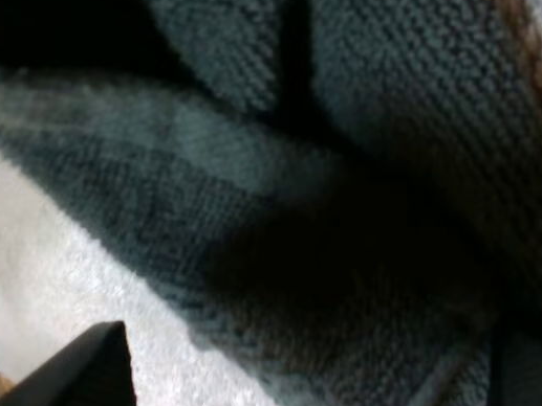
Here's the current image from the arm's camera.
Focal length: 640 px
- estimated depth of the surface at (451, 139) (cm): 10.6
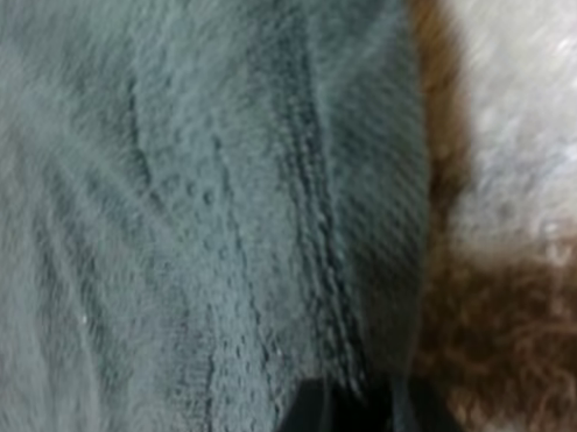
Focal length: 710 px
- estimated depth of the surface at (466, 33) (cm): 11.8
